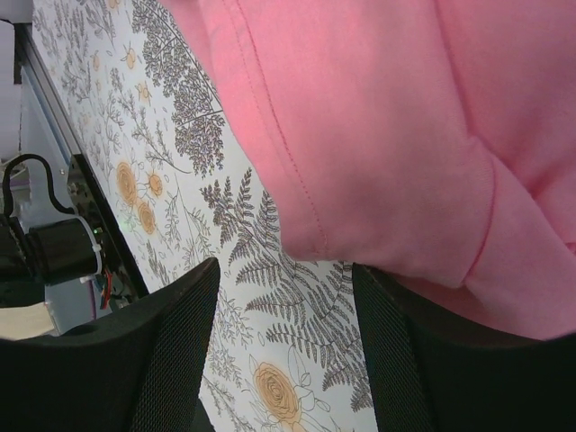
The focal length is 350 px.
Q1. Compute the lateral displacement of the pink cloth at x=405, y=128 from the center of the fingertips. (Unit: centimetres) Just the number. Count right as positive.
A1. 3.8

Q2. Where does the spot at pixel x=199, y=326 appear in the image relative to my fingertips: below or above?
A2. below

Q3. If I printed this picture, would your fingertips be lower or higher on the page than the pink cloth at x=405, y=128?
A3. lower

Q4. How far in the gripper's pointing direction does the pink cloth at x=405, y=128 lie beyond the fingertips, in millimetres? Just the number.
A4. 12

